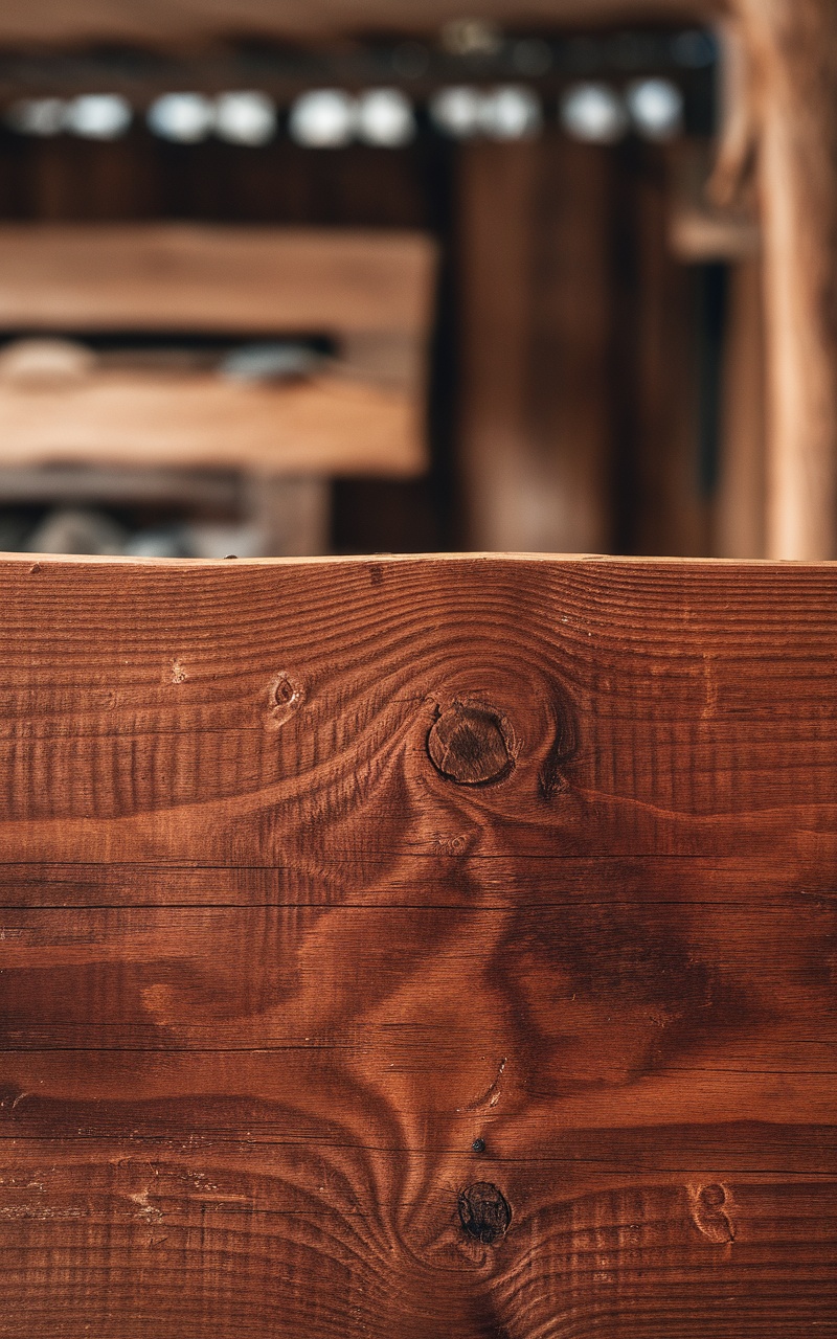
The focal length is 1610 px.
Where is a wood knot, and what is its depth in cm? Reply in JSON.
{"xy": [472, 744], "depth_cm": 48.4}
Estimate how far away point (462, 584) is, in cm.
48.6
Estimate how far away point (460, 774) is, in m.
0.484
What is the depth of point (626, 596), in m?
0.488
